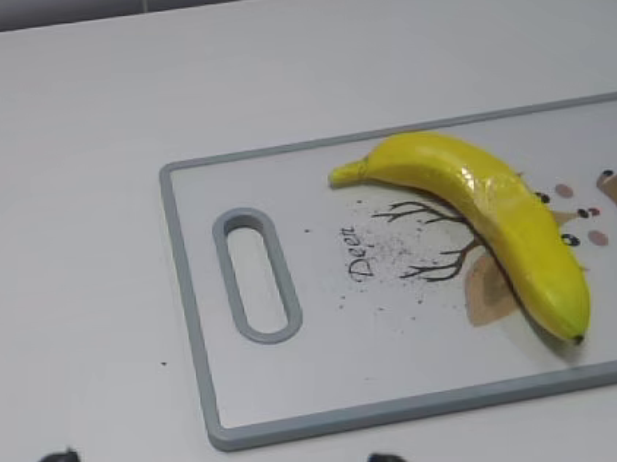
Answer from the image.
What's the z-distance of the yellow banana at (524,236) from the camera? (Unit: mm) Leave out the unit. 408
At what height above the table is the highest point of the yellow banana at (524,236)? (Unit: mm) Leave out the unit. 36
